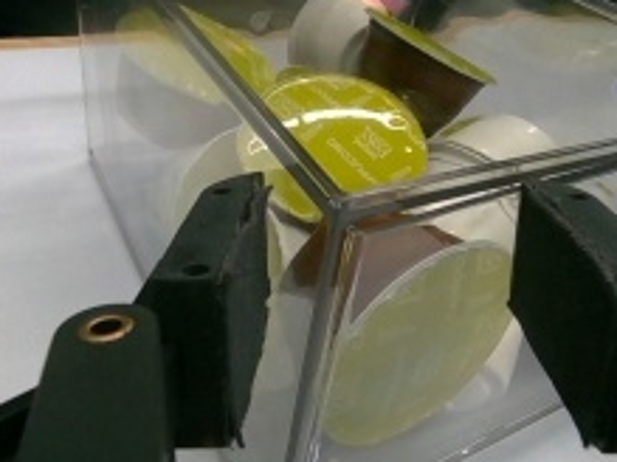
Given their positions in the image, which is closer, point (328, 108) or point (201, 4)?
point (328, 108)

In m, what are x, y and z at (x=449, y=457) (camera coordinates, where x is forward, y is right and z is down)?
(0.179, 0.041, 0.065)

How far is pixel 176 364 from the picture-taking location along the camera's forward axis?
74 mm

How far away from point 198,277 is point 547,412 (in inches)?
6.53

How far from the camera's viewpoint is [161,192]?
0.18 meters

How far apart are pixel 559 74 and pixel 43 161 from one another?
0.704ft

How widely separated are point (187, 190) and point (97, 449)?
10.3 centimetres

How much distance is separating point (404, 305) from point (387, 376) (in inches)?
0.72

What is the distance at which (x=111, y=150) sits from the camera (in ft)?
0.74

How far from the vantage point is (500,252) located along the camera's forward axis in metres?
0.10

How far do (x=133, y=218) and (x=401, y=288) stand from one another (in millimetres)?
144

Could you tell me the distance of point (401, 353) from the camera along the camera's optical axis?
0.10 meters

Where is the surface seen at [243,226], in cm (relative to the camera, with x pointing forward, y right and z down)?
(8.5, -0.9, -0.1)

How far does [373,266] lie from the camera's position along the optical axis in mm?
85

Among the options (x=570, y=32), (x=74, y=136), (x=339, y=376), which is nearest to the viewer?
(x=339, y=376)

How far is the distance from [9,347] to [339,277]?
15.2cm

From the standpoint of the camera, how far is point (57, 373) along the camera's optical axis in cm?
6.3

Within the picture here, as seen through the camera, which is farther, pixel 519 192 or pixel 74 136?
pixel 74 136

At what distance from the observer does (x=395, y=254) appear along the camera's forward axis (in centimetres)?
8.7

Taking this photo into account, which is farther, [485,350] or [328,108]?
[328,108]

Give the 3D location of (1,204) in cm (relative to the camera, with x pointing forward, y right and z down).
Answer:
(24.4, -12.0, -1.1)

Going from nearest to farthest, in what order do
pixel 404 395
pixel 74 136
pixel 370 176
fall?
pixel 404 395 → pixel 370 176 → pixel 74 136

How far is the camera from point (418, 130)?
0.594 ft
